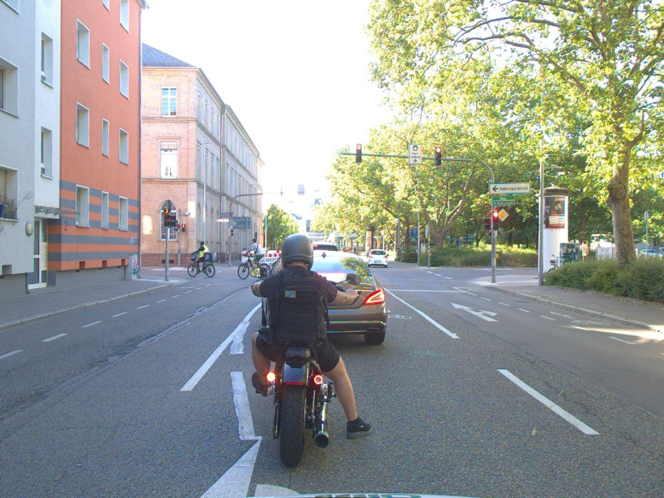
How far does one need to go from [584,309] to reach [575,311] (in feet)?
0.99

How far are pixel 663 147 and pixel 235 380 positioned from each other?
21.3 metres

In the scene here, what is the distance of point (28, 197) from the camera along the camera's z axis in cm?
1919

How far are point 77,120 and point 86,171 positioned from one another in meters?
1.83

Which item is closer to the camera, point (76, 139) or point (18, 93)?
point (18, 93)

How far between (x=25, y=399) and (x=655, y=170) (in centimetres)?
2537

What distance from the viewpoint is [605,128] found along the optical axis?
63.1 ft

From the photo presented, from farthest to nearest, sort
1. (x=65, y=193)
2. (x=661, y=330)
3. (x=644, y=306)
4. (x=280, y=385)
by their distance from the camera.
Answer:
(x=65, y=193), (x=644, y=306), (x=661, y=330), (x=280, y=385)

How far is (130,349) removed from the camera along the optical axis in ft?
34.4

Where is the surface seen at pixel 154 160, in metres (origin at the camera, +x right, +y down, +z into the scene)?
(-12.77, -6.04, 48.07)

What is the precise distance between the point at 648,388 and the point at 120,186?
24444 mm

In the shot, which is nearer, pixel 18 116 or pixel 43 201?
pixel 18 116

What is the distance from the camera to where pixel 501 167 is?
50.4 metres

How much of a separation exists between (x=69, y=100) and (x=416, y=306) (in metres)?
13.5

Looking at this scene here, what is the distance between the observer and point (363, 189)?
72336 mm

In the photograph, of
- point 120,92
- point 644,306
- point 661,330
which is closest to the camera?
point 661,330

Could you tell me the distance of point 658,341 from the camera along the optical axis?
38.3ft

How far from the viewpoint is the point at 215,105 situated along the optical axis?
56961 millimetres

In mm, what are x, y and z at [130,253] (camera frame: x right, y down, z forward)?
(-8957, 177, 29772)

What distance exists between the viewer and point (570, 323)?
14.3 metres

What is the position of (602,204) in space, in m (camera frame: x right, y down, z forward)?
(10.01, -1.56, 24.81)

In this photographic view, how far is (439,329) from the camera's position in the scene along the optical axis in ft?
41.5

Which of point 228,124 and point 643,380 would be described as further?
point 228,124
